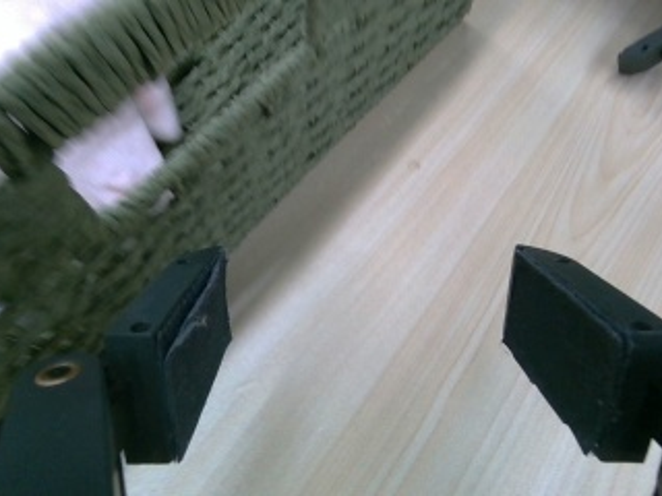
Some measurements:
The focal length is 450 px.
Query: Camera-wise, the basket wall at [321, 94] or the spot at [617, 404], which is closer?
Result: spot at [617, 404]
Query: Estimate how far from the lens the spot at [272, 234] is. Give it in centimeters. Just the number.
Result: 19.2
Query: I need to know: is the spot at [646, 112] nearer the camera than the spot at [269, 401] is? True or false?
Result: False.
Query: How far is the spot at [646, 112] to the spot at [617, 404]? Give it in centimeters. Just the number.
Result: 24.5
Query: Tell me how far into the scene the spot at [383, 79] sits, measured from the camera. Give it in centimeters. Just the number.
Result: 21.1
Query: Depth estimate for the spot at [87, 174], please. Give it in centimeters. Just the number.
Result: 14.0
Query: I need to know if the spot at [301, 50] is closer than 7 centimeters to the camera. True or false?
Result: False.
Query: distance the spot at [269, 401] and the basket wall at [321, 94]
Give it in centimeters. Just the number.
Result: 11.5
